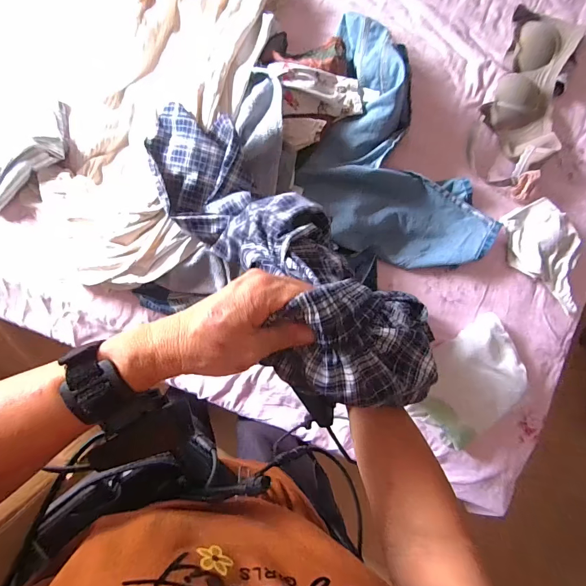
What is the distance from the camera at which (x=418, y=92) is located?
796 millimetres

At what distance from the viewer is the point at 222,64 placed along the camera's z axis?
0.59 m

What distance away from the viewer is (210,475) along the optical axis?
34.1 cm

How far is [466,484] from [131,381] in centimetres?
81.1

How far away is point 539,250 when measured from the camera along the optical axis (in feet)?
2.37

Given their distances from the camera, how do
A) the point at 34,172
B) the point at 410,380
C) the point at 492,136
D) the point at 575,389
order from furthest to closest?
the point at 575,389 → the point at 492,136 → the point at 34,172 → the point at 410,380

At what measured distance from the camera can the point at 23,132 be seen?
669 mm

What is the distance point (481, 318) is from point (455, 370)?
0.418 feet

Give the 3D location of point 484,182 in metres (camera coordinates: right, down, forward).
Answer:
(0.417, -0.243, 0.750)

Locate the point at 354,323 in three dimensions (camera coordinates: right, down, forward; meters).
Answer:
(0.047, 0.023, 0.269)

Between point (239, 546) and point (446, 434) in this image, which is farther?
point (446, 434)

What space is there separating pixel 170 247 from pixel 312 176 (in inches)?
11.81

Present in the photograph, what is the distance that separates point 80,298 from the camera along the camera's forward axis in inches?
26.62

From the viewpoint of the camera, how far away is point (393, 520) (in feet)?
1.06

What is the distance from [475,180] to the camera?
0.75m

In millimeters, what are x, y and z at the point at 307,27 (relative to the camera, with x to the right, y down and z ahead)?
(32, -581, 743)

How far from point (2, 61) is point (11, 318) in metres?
0.51

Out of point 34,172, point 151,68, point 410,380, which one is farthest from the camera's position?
point 151,68

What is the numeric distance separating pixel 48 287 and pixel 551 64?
3.820 ft

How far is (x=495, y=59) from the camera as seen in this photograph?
77.5 centimetres

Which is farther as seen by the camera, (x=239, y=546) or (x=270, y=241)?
(x=270, y=241)

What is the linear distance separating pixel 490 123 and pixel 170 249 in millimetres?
748

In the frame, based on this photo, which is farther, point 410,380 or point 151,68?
point 151,68
